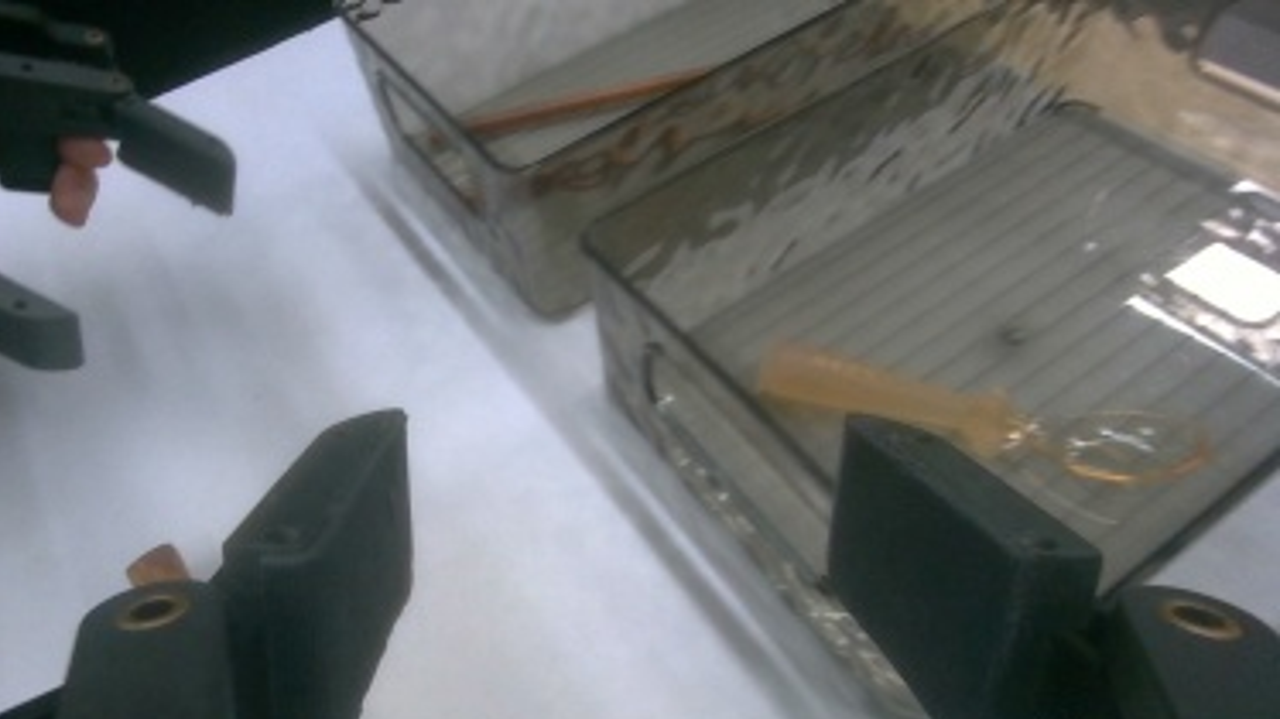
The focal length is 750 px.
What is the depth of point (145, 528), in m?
0.271
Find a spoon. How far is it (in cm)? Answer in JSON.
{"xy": [1117, 446], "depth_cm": 23.8}
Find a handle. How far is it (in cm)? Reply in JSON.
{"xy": [809, 374], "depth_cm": 25.0}
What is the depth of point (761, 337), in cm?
27.9
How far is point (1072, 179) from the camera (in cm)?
30.2
